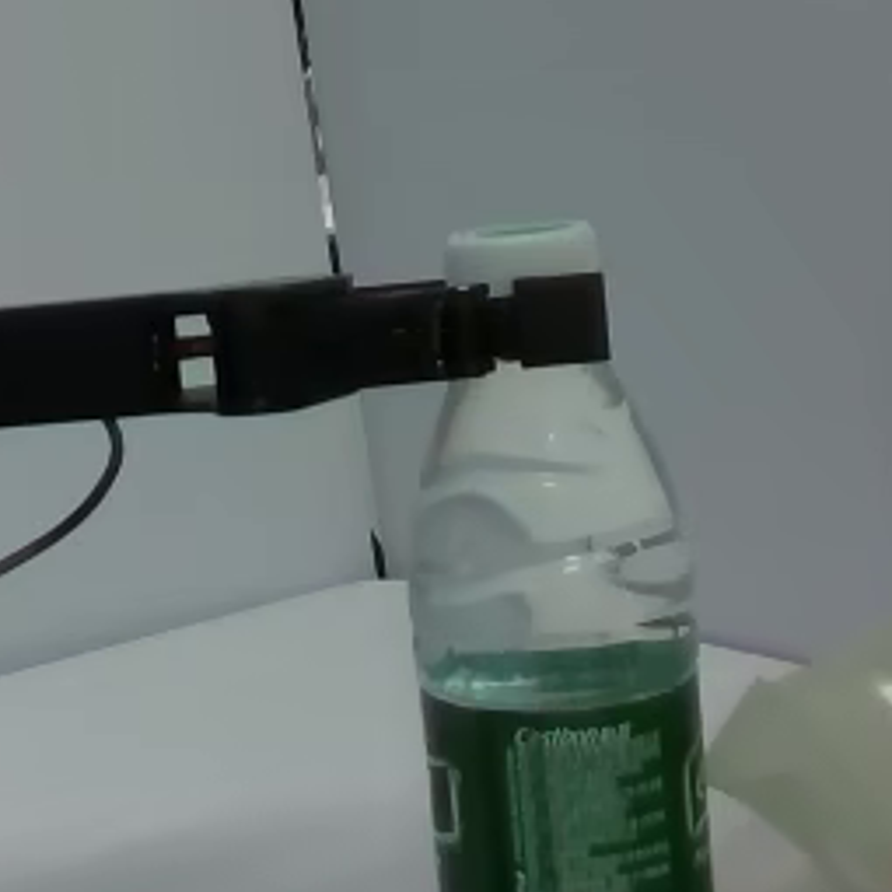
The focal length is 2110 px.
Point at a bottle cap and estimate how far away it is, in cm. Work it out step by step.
Location: (494, 260)
Edge pixels: (444, 266), (598, 251)
Apparent size = √((598 - 444)² + (266 - 251)²) = 155 px
True size ≈ 3.2 cm
Distance from the camera = focal length × true size / apparent size = 2110 × 3.2 / 155 = 43.6 cm
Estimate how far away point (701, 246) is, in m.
0.739
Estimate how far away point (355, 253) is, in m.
0.946
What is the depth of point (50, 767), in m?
0.755
